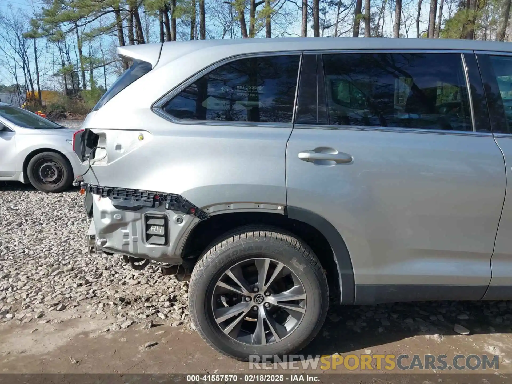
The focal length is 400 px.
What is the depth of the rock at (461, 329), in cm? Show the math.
Opposite edges: (453, 326), (469, 333)
Physical span: about 12.7 cm
Span in the image = sqrt((469 - 453)^2 + (333 - 326)^2) = 17 px
Distance = focal length * physical span / span in the image = 400 * 12.7 / 17 = 298.8 cm
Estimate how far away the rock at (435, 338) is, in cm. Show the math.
Opposite edges: (426, 335), (440, 342)
Physical span: about 11.4 cm
Span in the image = sqrt((440 - 426)^2 + (342 - 335)^2) = 16 px
Distance = focal length * physical span / span in the image = 400 * 11.4 / 16 = 285.0 cm
